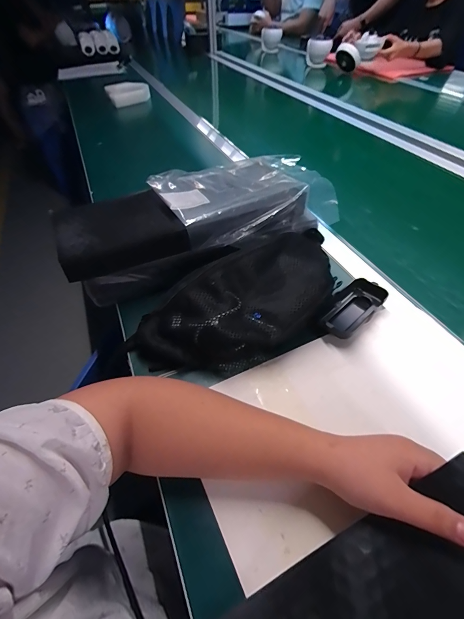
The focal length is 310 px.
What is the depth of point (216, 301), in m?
0.342
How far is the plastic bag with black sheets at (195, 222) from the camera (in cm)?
49.2
